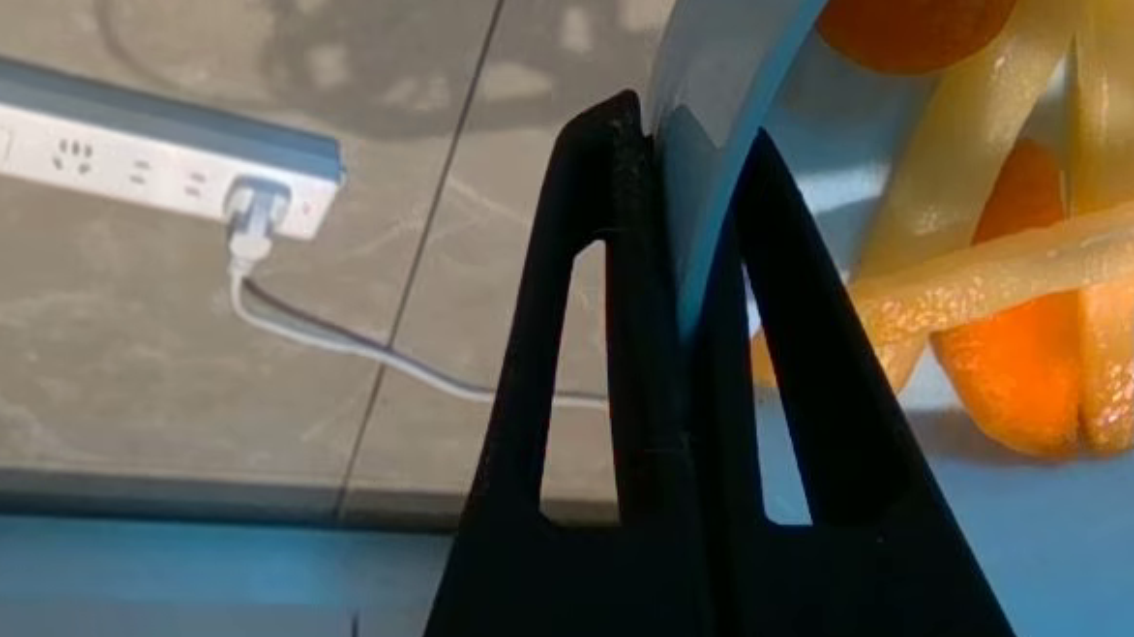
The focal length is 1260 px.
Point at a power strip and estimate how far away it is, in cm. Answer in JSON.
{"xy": [39, 124], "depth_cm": 65.3}
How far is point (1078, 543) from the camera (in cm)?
15.5
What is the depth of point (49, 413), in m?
0.915
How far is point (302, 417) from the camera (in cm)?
95.1
